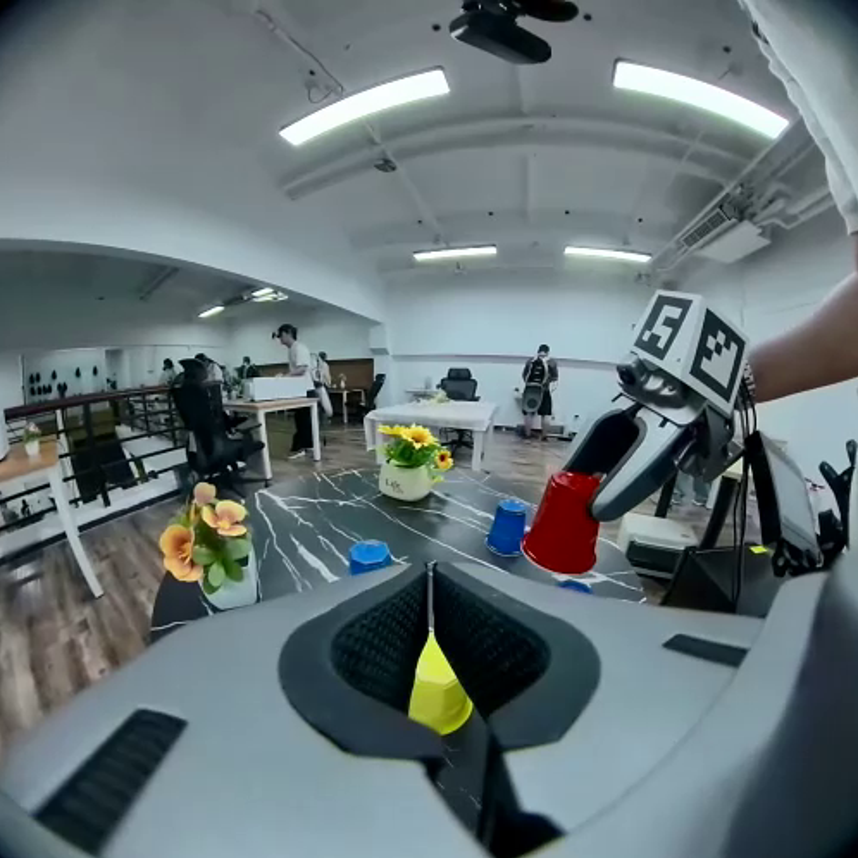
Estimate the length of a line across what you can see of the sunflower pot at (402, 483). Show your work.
Physical span ≈ 12.7 cm
Edges: (379, 479), (432, 484)
Apparent span = √((432 − 379)² + (484 − 479)²) = 53 px
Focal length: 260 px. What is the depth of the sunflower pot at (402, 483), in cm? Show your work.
Depth = focal length × physical span ÷ apparent span = 260 × 12.7 ÷ 53 = 62.3 cm
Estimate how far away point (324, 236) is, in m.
3.25
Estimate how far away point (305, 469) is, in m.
2.78
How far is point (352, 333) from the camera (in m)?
5.38
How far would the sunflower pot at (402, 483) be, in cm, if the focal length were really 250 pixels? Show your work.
Depth = focal length × physical span ÷ apparent span = 250 × 12.7 ÷ 53 = 59.9 cm
